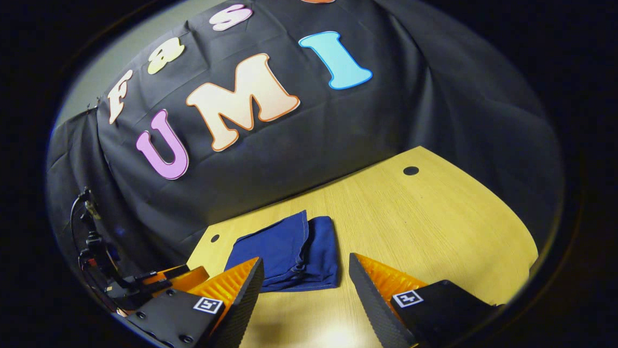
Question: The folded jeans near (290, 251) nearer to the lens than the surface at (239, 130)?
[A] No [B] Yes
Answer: [B] Yes

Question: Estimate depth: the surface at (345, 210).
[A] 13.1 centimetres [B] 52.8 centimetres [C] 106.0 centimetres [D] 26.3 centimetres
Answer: [B] 52.8 centimetres

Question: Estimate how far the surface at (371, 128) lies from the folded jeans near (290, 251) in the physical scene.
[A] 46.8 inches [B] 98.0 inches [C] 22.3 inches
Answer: [C] 22.3 inches

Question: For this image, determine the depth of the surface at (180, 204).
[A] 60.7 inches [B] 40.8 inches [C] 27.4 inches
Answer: [C] 27.4 inches

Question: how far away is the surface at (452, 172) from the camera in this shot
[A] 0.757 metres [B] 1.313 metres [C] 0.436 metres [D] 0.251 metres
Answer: [C] 0.436 metres

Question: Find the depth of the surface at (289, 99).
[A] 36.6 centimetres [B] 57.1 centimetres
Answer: [B] 57.1 centimetres

